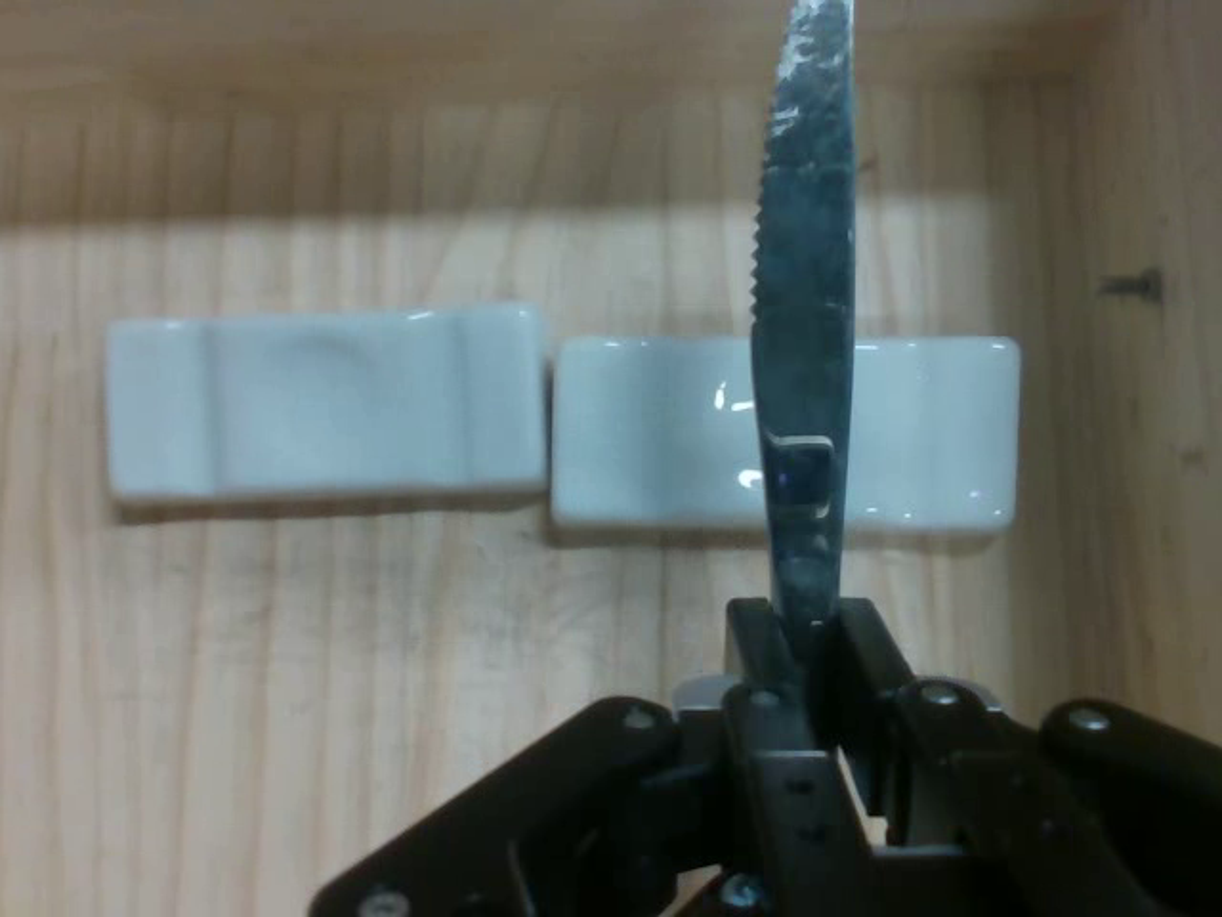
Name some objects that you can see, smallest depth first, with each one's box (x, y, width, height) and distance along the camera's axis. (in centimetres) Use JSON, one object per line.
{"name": "white ceramic chopstick rest", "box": [552, 338, 468, 195], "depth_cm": 27.1}
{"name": "white ceramic chopstick rest", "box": [107, 304, 439, 198], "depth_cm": 28.0}

